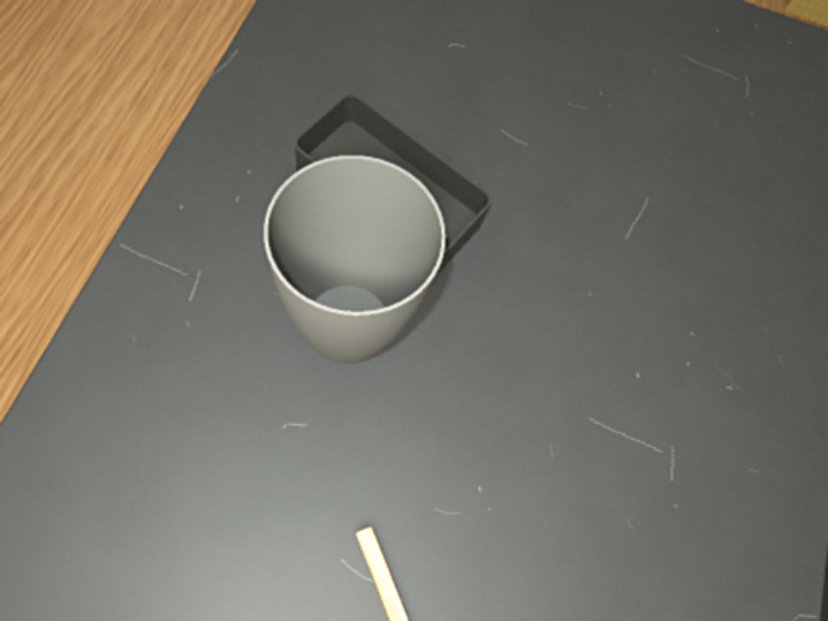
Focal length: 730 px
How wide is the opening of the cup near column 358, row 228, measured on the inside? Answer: around 9.3 centimetres
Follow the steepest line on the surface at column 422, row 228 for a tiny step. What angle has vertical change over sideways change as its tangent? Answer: around 86 degrees
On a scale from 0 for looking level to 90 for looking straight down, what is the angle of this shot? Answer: around 66 degrees
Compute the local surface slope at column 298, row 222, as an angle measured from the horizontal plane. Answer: around 84 degrees
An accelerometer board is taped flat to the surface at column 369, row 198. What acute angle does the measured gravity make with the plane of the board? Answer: around 5 degrees
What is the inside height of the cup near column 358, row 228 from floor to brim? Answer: around 13.3 centimetres
